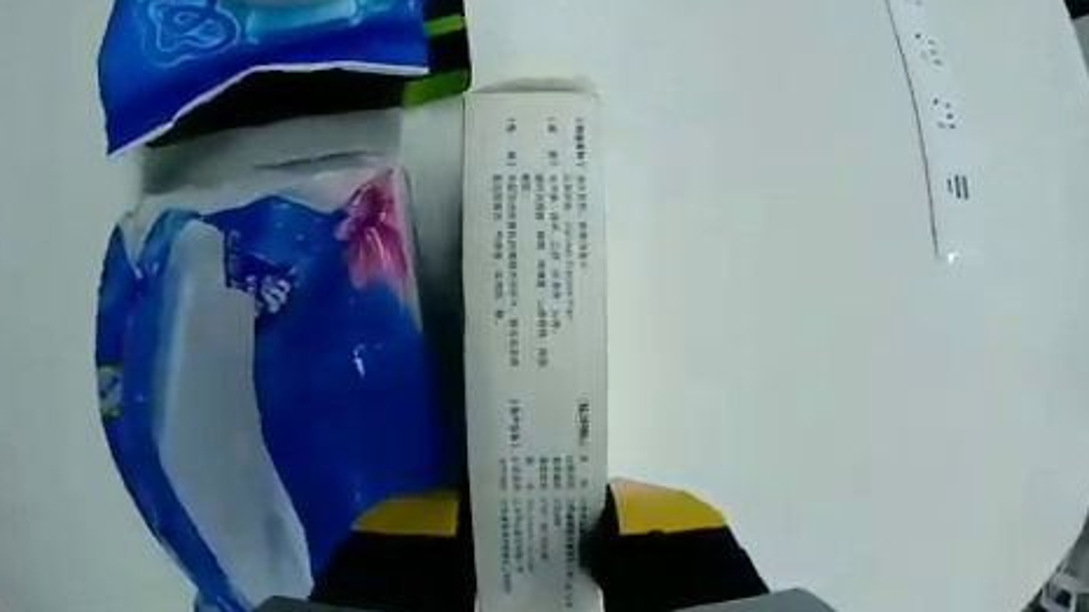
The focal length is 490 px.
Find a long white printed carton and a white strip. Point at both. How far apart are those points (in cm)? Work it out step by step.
Long white printed carton: at (529, 302), depth: about 9.5 cm
White strip: at (910, 45), depth: about 19.8 cm
Gap in the image plane: about 25.1 cm
Depth gap = 19.8 - 9.5 = 10.3 cm
Distance = sqrt(gap in the image plane^2 + depth gap^2) = sqrt(25.1^2 + 10.3^2) = 27.1 cm
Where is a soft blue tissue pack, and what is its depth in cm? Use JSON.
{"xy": [232, 374], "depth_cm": 8.5}
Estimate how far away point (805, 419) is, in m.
0.17
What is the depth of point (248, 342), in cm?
8.8
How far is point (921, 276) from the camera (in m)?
0.19
